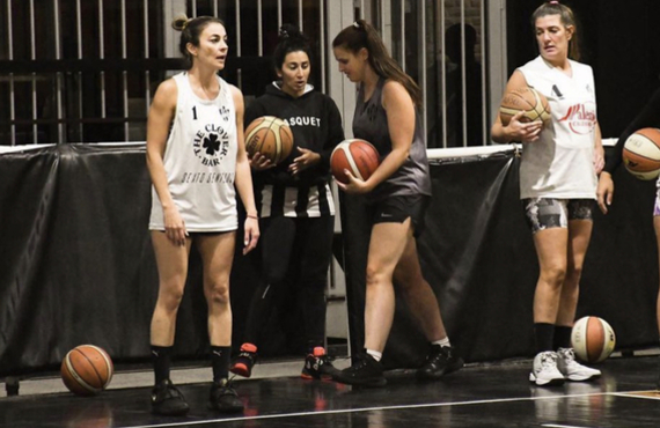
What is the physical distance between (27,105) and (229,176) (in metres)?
7.61

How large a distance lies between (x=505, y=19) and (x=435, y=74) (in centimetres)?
75

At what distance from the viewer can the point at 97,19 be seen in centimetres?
2318

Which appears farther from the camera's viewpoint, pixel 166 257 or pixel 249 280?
pixel 249 280

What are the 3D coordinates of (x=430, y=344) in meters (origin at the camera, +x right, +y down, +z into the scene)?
(0.61, 0.80, 17.90)

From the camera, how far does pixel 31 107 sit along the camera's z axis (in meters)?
22.8

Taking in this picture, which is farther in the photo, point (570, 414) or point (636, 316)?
point (636, 316)

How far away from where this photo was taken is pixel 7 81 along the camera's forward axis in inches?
895

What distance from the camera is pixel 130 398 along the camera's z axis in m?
16.6

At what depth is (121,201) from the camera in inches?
715

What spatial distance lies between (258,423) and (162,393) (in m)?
0.88

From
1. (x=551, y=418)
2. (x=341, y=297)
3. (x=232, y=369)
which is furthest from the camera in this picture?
(x=341, y=297)

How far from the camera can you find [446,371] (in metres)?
17.7

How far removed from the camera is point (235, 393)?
15532mm

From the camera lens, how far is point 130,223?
59.7 feet

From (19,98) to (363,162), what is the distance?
22.9ft

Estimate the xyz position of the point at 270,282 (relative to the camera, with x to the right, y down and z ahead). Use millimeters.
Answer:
(-357, 412, 17533)

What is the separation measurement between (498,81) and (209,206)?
9.46m

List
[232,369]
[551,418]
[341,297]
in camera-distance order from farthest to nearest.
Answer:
[341,297] → [232,369] → [551,418]

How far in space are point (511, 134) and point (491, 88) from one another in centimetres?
819

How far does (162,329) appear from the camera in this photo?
50.6 ft

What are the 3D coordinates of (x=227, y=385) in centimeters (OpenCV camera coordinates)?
(-54, 91, 1555)

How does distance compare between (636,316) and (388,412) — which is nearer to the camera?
(388,412)
